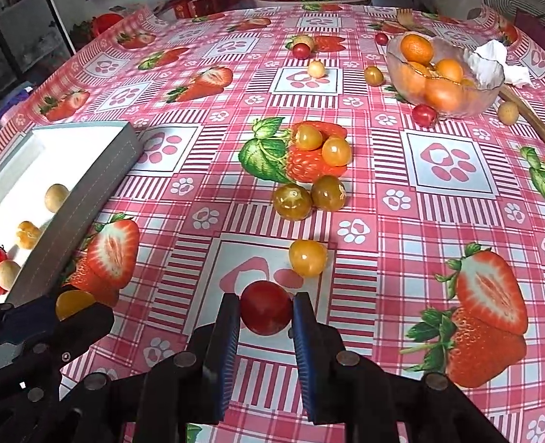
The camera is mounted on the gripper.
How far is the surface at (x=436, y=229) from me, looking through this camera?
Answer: 16.9 centimetres
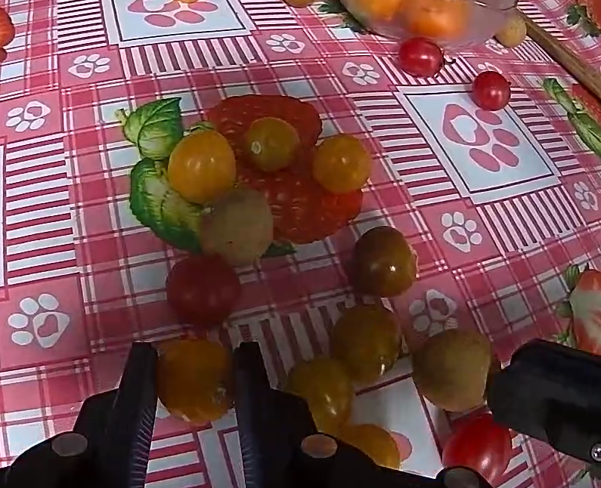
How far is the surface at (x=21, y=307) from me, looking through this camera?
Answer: 12.4 centimetres
